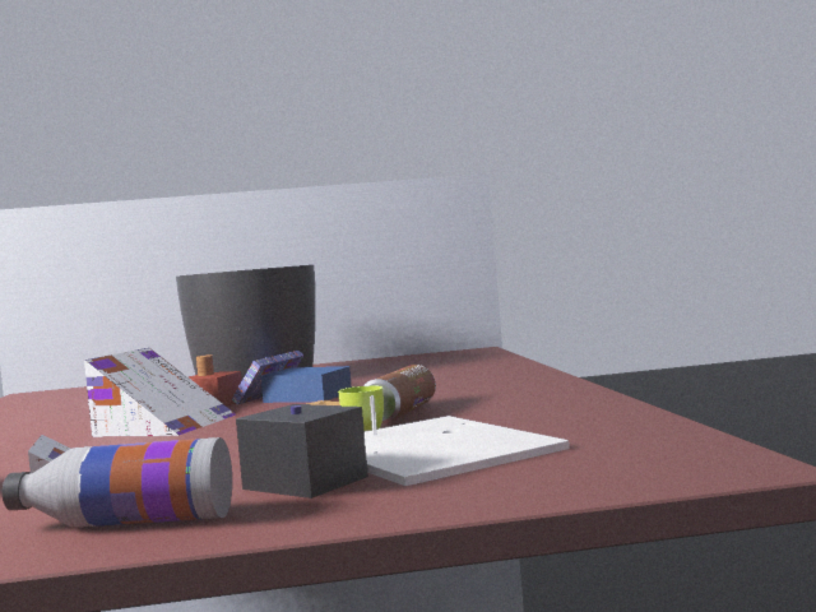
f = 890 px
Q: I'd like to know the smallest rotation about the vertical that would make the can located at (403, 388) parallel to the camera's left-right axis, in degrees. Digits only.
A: 69
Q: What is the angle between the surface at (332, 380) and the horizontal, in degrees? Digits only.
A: 89
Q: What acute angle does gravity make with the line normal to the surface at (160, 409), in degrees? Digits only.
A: 37
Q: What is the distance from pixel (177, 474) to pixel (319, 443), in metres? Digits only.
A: 0.124
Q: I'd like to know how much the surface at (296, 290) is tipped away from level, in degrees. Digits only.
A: 87
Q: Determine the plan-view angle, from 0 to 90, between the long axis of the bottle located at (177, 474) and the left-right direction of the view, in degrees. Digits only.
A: 4
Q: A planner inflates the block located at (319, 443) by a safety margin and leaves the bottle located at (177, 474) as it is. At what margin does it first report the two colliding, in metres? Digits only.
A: 0.039
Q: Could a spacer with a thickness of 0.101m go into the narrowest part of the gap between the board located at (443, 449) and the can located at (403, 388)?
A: No.
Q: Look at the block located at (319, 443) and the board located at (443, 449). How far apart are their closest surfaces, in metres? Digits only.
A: 0.007
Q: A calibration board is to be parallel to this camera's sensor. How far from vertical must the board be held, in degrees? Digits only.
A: 3
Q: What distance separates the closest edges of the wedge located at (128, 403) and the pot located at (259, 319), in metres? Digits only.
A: 0.176
